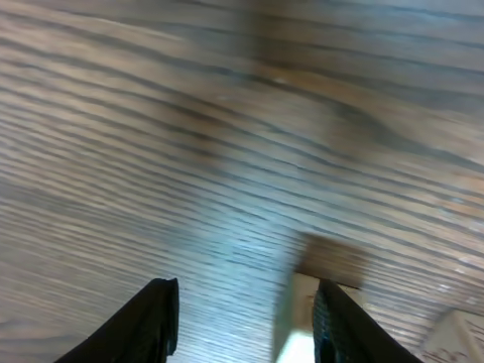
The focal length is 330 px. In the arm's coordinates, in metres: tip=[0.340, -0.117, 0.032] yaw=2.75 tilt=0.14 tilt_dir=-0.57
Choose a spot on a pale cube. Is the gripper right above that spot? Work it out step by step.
Pale cube: at (295, 328)
Spot straight below the gripper: (245, 226)
Error right in the picture ≈ 0.020 m
Error up in the picture ≈ -0.021 m
Picture right, in the arm's axes = (cos(yaw), sin(yaw)) = (cos(2.75), sin(2.75)) = (-0.924, 0.382)
Picture up, in the arm's axes = (-sin(yaw), cos(yaw)) = (-0.382, -0.924)
Move = error right * picture right + error up * picture up = 0.020 * (-0.924, 0.382) + (-0.021) * (-0.382, -0.924) = (-0.010, 0.027) m
Goal = tip + move = (0.340, -0.117) + (-0.010, 0.027) = (0.330, -0.090) m
Length of the move = sqrt((-0.010)^2 + 0.027^2) = 0.029 m
Lined up (within 0.02 m)? 0.029 >= 0.02, so no
